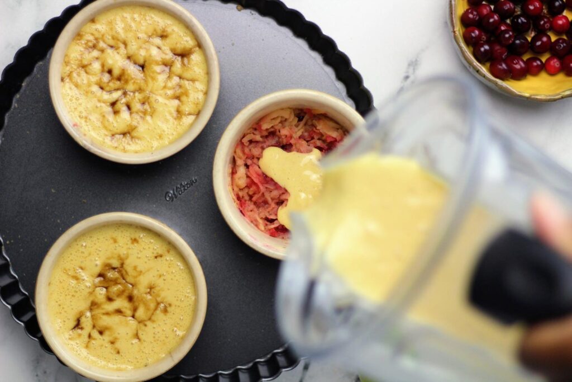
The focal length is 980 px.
From this photo, how wide is the white ramekin located at (233,139)?
(a) 8.4 cm
(b) 13.3 cm
(a) 8.4 cm

How long does the empty ramekin with filling located at (276,163) measure from end to end?
(a) 16.0 cm
(b) 9.2 cm
(b) 9.2 cm

The length of the shredded apple mixture is what?
(a) 7.0 cm
(b) 14.2 cm
(a) 7.0 cm

